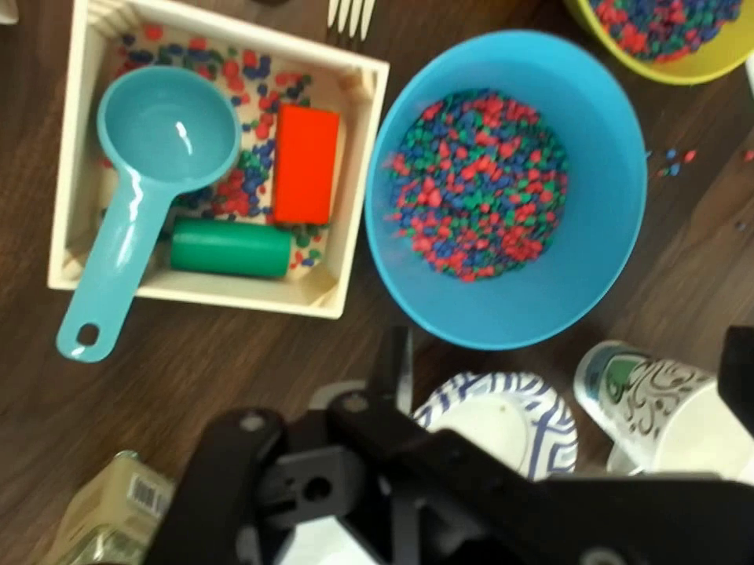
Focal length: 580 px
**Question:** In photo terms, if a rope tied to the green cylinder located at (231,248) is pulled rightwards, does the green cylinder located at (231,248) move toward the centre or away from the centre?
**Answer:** toward the centre

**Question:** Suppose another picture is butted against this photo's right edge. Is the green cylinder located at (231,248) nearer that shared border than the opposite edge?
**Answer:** no

